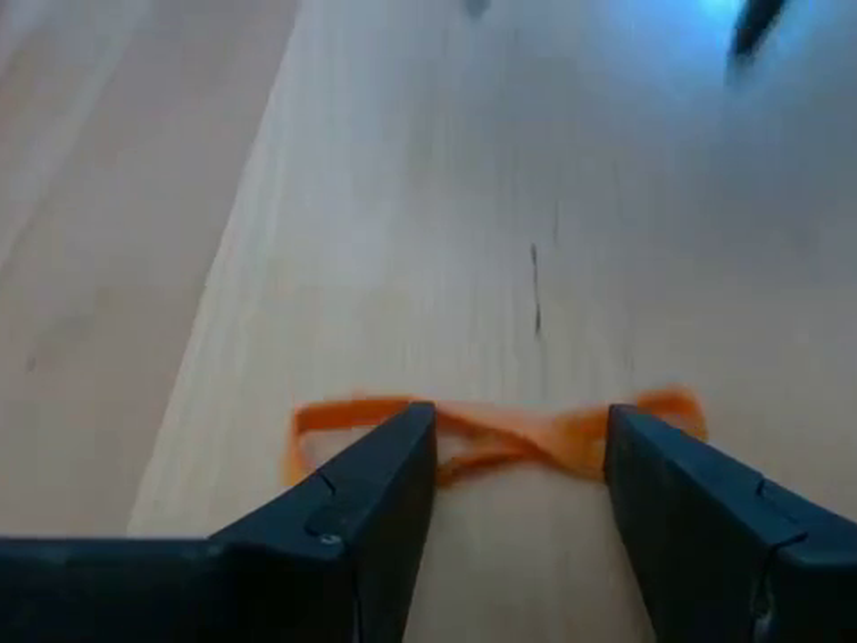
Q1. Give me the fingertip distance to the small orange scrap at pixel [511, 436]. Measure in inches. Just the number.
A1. 0.2

